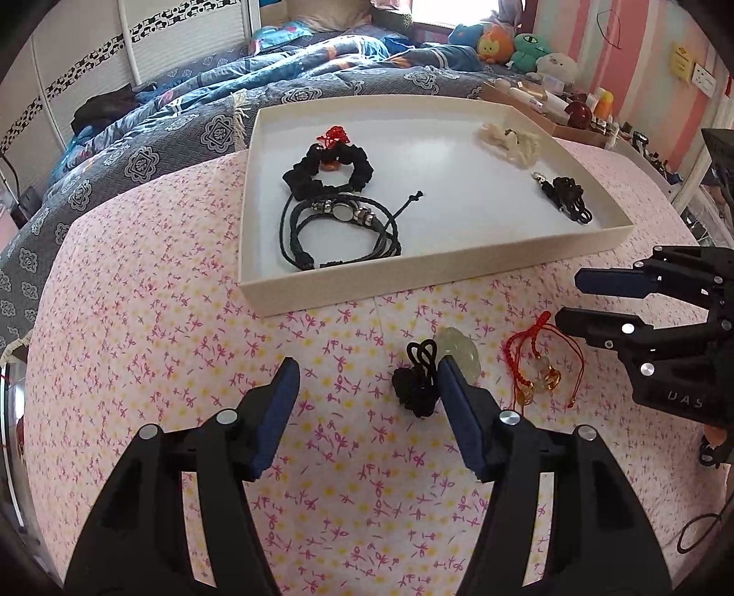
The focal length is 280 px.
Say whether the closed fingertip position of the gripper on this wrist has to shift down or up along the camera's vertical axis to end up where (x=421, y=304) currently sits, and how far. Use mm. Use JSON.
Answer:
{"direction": "up", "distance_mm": 28}

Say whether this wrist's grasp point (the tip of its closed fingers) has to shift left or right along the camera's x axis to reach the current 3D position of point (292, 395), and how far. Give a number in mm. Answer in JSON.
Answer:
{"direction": "left", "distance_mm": 29}

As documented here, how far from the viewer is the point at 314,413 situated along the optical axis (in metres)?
0.128

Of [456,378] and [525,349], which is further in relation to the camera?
[525,349]

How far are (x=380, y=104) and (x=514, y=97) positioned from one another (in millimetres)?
401

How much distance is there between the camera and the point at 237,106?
41.7 centimetres

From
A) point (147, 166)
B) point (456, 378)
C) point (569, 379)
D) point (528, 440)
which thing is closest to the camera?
point (528, 440)

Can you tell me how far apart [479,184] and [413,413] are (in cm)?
19.9

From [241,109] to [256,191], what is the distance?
1.210ft

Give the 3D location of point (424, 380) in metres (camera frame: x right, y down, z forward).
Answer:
(0.027, 0.041, 0.127)

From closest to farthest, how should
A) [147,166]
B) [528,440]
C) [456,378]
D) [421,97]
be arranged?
[528,440] < [456,378] < [421,97] < [147,166]

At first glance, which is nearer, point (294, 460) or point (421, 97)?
point (294, 460)

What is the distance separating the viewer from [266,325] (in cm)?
15.2

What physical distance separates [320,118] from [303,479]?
0.323m

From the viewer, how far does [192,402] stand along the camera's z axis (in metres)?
0.124

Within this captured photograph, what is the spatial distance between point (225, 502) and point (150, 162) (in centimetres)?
59.4

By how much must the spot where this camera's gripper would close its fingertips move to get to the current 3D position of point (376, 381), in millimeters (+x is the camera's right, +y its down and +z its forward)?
(5, 9, 7)

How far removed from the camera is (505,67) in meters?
0.774

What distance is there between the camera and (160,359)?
0.135 meters

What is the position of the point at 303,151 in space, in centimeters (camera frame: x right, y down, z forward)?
(-6.1, -13.6, 24.4)

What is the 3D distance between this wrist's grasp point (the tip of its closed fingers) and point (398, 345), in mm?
25

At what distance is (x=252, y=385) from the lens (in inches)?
5.23

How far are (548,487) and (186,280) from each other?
256 millimetres

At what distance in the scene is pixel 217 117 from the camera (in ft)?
1.325

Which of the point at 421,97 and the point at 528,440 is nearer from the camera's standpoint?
the point at 528,440

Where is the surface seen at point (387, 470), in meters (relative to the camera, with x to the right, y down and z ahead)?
(0.010, 0.083, 0.114)

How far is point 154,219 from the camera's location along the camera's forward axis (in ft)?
0.654
